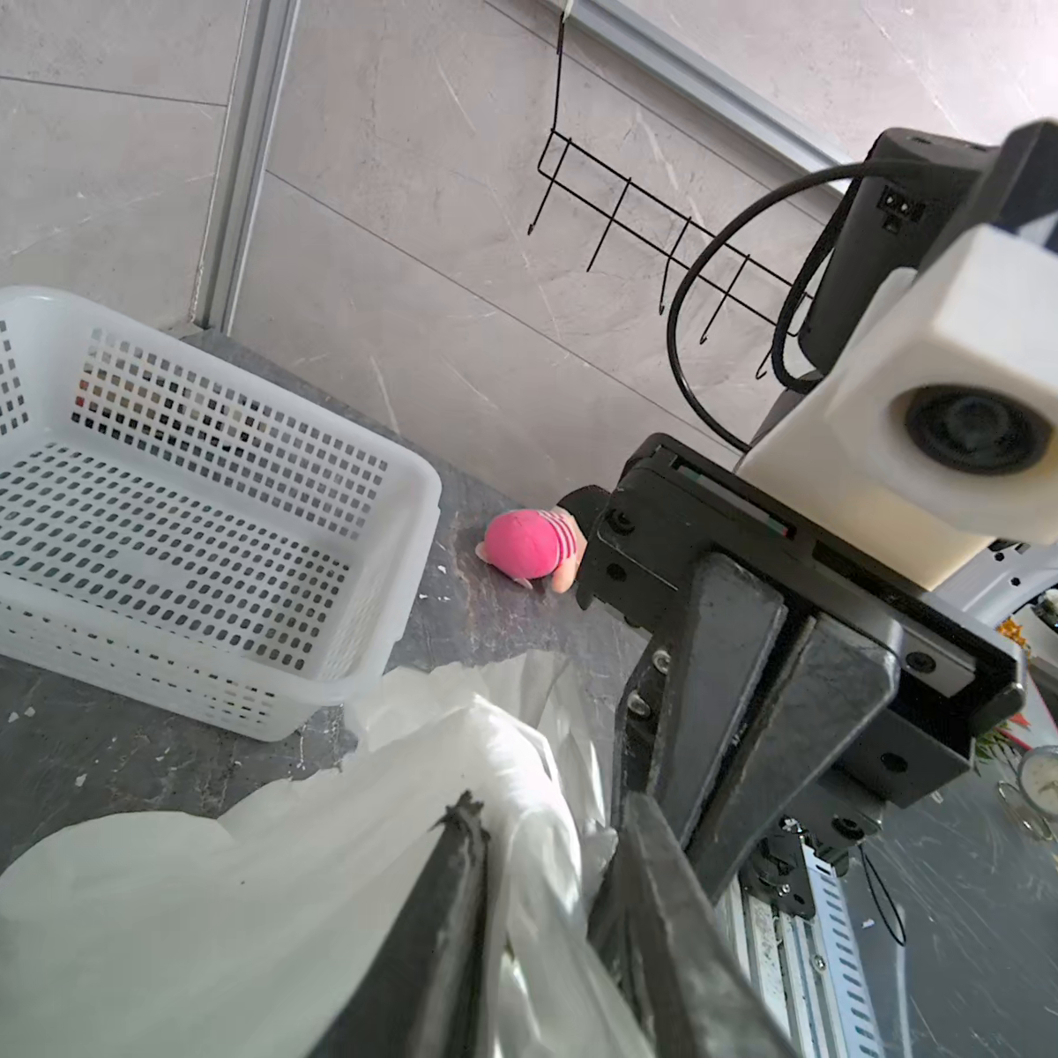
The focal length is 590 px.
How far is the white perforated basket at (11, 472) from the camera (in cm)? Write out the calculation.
Actual size ≈ 25.8 cm
Edge pixels: (6, 654), (120, 315)
Size in pixels = √((120 − 6)² + (654 − 315)²) = 358 px
Distance from the camera = focal length × actual size / size in pixels = 590 × 25.8 / 358 = 42.5 cm
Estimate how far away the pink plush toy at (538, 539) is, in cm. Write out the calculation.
Actual size ≈ 8.7 cm
Edge pixels: (516, 580), (557, 507)
Size in pixels = √((557 − 516)² + (580 − 507)²) = 84 px
Distance from the camera = focal length × actual size / size in pixels = 590 × 8.7 / 84 = 61.1 cm
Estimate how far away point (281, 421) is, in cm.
50.5
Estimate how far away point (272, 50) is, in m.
0.638
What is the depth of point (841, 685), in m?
0.121
